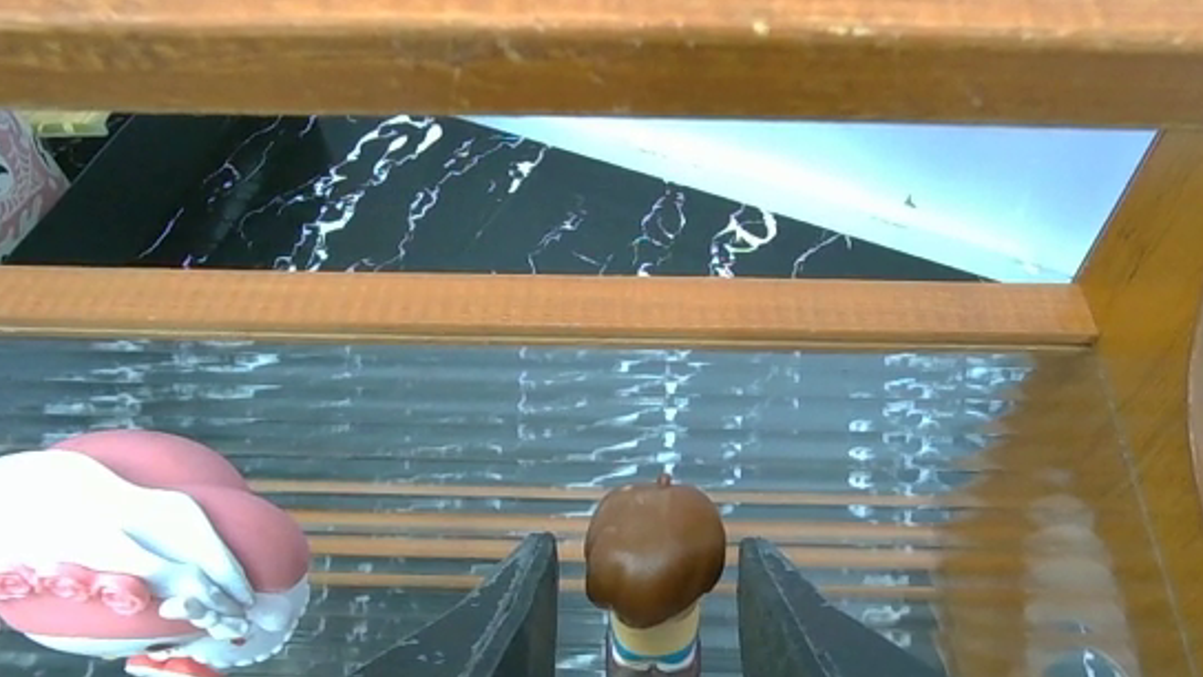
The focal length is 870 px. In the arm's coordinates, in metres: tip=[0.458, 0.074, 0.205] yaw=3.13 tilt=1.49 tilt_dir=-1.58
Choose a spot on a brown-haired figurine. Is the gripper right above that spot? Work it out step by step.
Brown-haired figurine: pixel (655, 543)
Spot straight below the gripper: (646, 555)
Offset right in the picture ≈ 0.002 m
Offset up in the picture ≈ -0.005 m
Picture right, in the arm's axes = (cos(yaw), sin(yaw)) = (cos(3.13), sin(3.13)) = (-1.000, 0.012)
Picture up, in the arm's axes = (-sin(yaw), cos(yaw)) = (-0.012, -1.000)
Move = offset right × picture right + offset up × picture up = 0.002 × (-1.000, 0.012) + (-0.005) × (-0.012, -1.000) = (-0.002, 0.005) m
New position = tip + move = (0.458, 0.074) + (-0.002, 0.005) = (0.456, 0.079) m
Distance to move = √((-0.002)² + 0.005²) = 0.005 m
Lined up (within 0.02 m)? 0.005 < 0.02, so yes
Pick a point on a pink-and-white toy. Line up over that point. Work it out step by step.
Pink-and-white toy: pixel (129, 545)
Spot straight below the gripper: (646, 555)
Offset right in the picture ≈ -0.077 m
Offset up in the picture ≈ -0.008 m
Picture right, in the arm's axes = (cos(yaw), sin(yaw)) = (cos(3.13), sin(3.13)) = (-1.000, 0.012)
Picture up, in the arm's axes = (-sin(yaw), cos(yaw)) = (-0.012, -1.000)
Move = offset right × picture right + offset up × picture up = -0.077 × (-1.000, 0.012) + (-0.008) × (-0.012, -1.000) = (0.077, 0.007) m
New position = tip + move = (0.458, 0.074) + (0.077, 0.007) = (0.535, 0.081) m
Distance to move = √(0.077² + 0.007²) = 0.077 m
Lined up already (within 0.02 m)? 0.077 ≥ 0.02, so no
